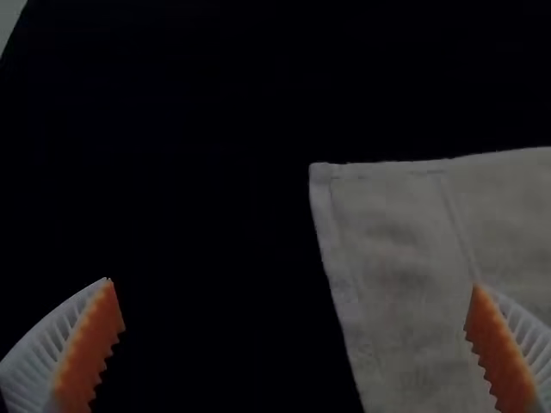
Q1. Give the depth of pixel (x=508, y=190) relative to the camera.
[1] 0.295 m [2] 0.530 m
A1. [1]

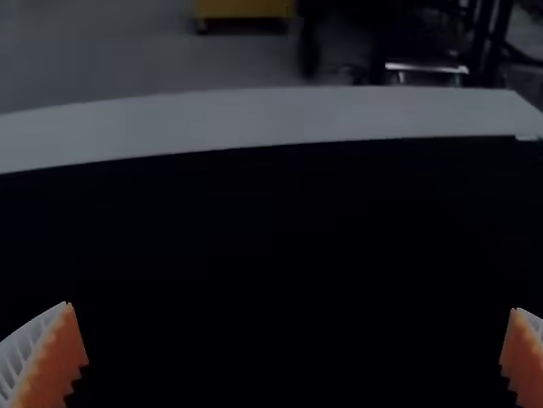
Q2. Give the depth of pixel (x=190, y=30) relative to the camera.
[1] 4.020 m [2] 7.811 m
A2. [1]

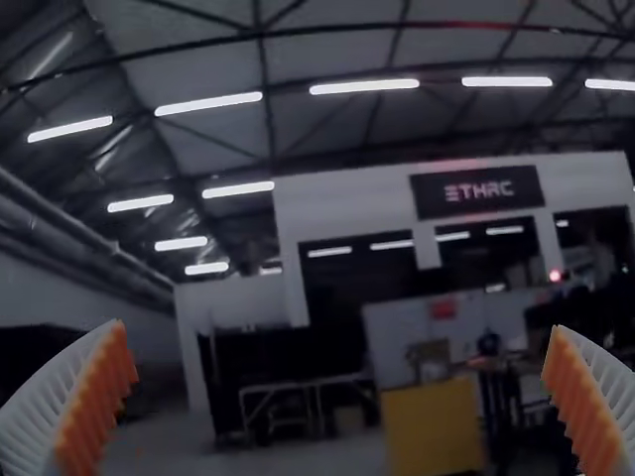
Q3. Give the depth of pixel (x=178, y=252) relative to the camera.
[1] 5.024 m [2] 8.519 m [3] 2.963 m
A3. [1]

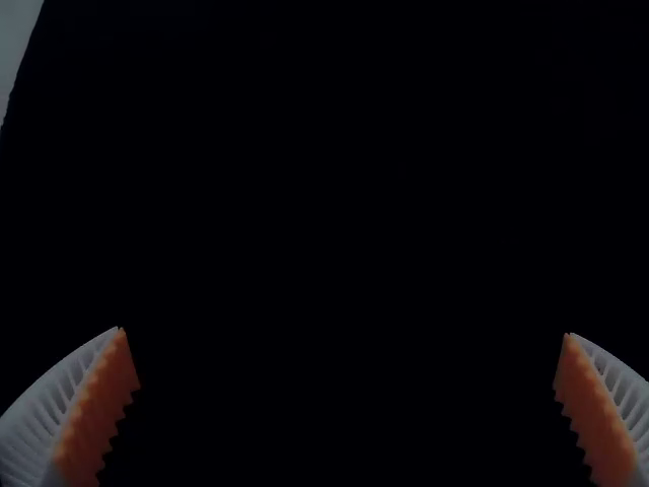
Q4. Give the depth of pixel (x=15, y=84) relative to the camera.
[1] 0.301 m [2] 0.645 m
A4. [1]

